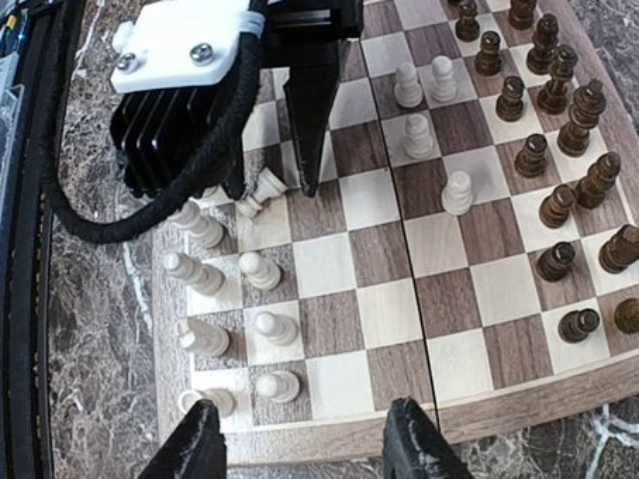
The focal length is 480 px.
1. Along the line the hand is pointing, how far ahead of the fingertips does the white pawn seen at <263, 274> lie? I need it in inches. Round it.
5 inches.
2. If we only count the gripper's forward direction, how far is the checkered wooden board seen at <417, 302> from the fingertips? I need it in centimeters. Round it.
Something like 11 centimeters.
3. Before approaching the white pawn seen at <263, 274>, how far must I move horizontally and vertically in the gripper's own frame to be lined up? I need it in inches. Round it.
It's 1 inch left and 2 inches down in the gripper's frame.
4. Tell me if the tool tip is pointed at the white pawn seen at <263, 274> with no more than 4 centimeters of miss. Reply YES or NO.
NO.
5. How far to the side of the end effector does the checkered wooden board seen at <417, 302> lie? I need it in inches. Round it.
Close to 2 inches right.
